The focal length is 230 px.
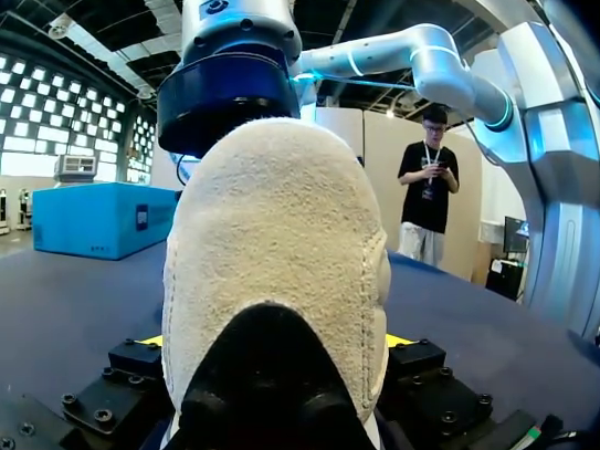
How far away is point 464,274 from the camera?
7.669 feet

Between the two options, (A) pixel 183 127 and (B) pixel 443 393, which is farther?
(A) pixel 183 127

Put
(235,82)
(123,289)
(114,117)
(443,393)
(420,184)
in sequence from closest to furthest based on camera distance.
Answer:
(443,393) → (235,82) → (123,289) → (420,184) → (114,117)

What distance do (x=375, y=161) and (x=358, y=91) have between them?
12.654ft

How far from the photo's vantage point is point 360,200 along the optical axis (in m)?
0.063

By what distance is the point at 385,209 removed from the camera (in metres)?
2.216

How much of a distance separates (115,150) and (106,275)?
23.219 ft

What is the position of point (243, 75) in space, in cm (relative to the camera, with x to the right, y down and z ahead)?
(-2.0, -5.7, 7.4)

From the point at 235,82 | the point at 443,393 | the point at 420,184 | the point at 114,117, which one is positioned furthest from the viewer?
the point at 114,117

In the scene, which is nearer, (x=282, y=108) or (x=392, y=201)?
(x=282, y=108)

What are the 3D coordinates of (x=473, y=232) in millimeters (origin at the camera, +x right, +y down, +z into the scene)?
(2139, 54, 2292)

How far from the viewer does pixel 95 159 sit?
6.888 ft

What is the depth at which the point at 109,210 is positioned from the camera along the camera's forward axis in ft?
0.997

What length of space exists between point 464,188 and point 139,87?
24.359 ft

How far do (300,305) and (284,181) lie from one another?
0.030 meters

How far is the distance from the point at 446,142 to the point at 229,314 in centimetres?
292.2

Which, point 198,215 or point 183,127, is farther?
point 183,127

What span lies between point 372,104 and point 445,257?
4.445 meters

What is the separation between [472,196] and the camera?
2249 mm

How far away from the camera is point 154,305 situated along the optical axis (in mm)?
195

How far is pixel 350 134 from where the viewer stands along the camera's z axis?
2134 mm

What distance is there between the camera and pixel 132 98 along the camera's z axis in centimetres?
496.2

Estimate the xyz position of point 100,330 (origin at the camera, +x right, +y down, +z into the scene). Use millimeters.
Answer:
(-166, 86, 127)
